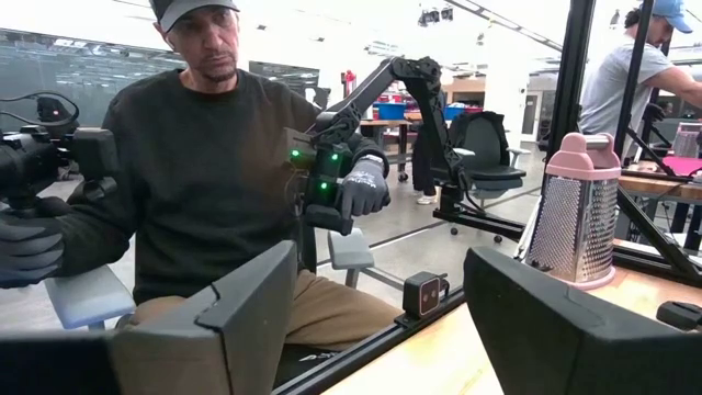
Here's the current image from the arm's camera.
Q1. Quick one: depth of the surface at column 532, row 301? Tell me briefly.
A1. About 71 millimeters from the camera.

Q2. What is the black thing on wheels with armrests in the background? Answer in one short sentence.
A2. It is an office chair.

Q3. Which is closer to where the photo was taken from, the table at pixel column 461, row 357 or the surface at column 426, row 312? Use a full sentence.
A3. The table at pixel column 461, row 357 is nearer the lens.

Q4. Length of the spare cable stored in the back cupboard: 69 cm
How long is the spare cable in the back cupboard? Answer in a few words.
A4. 69 cm long

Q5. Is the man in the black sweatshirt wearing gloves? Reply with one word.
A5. Yes

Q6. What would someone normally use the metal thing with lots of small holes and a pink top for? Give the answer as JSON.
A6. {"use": "grating food such as cheese or vegetables"}

